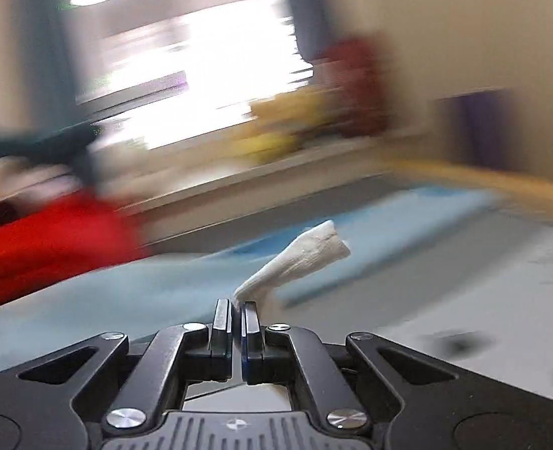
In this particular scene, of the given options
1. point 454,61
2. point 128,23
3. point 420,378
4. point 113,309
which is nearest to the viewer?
point 420,378

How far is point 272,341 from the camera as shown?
0.100m

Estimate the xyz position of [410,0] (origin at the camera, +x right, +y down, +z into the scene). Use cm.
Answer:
(52.6, -83.1, 116.5)

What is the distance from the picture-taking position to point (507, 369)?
33.3 centimetres

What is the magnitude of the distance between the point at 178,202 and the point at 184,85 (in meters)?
1.111

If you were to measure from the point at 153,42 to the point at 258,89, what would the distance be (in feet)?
2.240

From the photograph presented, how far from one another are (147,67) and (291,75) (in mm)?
870

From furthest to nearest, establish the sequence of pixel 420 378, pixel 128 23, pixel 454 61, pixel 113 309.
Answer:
pixel 128 23 → pixel 454 61 → pixel 113 309 → pixel 420 378

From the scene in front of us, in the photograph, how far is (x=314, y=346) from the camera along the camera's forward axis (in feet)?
0.291

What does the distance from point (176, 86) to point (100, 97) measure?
45.3 centimetres

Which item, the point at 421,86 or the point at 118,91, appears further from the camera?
the point at 118,91

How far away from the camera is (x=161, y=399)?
2.46 inches

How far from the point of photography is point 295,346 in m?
0.089

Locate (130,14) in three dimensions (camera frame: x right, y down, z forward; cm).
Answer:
(-82.8, -124.6, 184.0)

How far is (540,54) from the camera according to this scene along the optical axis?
0.805 m

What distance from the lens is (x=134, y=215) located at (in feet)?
3.887

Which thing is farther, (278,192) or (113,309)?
(278,192)

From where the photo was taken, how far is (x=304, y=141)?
134.4 cm

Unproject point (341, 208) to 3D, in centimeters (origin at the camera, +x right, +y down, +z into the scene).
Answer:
(17.9, -4.5, 102.0)

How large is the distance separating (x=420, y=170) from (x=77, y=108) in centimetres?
161.0

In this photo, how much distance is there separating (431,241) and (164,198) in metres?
0.843

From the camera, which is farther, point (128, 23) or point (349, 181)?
point (128, 23)

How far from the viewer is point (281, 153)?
51.19 inches
